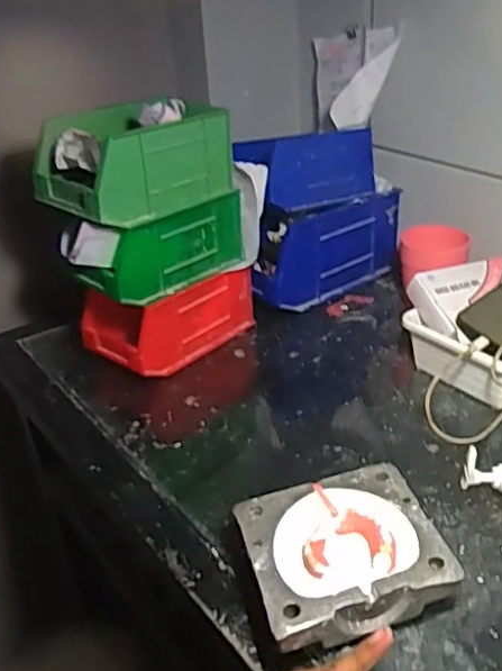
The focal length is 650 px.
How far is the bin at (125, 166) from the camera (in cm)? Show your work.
Opposite edges: (34, 165), (231, 165)
Physical size ≈ 19.3 cm
Apparent size = 231 - 34 = 197 px
Depth = focal length * physical size / apparent size = 650 * 19.3 / 197 = 63.7 cm
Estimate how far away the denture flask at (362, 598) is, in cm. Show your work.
Opposite edges: (267, 624), (460, 562)
Physical size ≈ 14.5 cm
Apparent size = sqrt((460 - 267)^2 + (624 - 562)^2) = 203 px
Depth = focal length * physical size / apparent size = 650 * 14.5 / 203 = 46.4 cm
